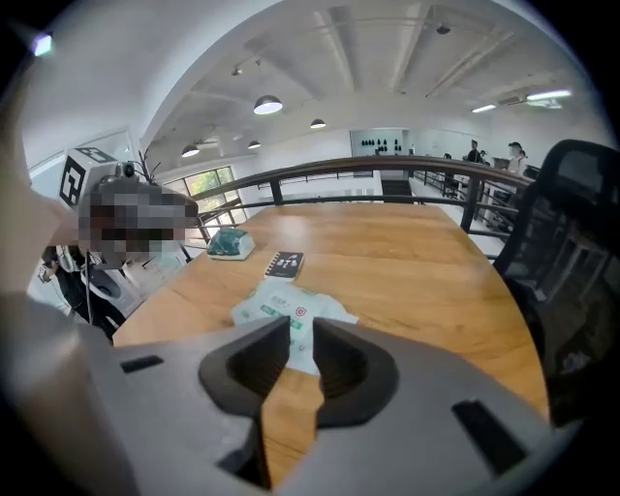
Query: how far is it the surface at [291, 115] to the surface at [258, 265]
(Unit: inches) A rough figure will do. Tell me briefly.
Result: approx 245 in
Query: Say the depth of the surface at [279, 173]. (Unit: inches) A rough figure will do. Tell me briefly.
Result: Looks like 37 in.
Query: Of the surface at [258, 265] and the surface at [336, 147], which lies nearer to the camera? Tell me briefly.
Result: I'd say the surface at [258, 265].
